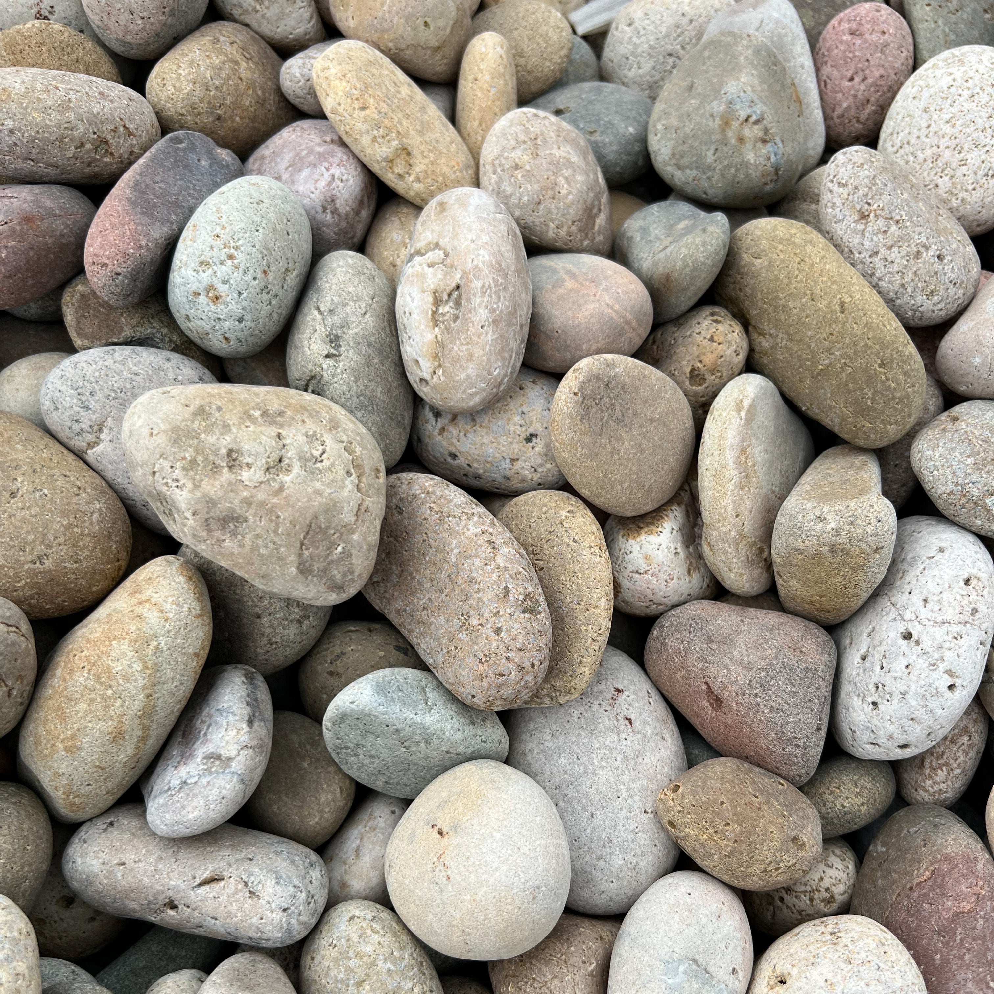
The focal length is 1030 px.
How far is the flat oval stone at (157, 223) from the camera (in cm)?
39.0
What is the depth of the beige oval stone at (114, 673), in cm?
34.8
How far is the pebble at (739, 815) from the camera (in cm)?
35.8
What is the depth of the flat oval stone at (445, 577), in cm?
37.0
